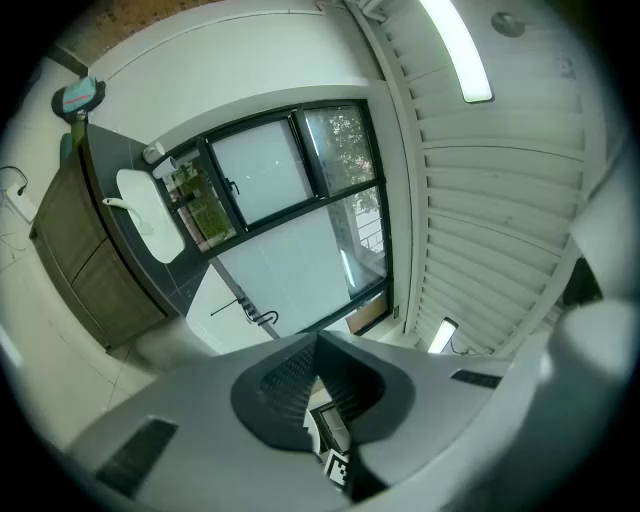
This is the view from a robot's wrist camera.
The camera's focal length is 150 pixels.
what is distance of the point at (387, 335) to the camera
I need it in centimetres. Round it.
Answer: 313 centimetres
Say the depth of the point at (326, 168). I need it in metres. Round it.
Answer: 1.68 metres
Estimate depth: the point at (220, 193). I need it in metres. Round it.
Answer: 1.28 metres
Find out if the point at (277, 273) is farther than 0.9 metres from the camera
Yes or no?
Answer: yes
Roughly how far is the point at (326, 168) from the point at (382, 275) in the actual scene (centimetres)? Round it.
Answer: 223 centimetres
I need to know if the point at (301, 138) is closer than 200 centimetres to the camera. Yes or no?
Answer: yes
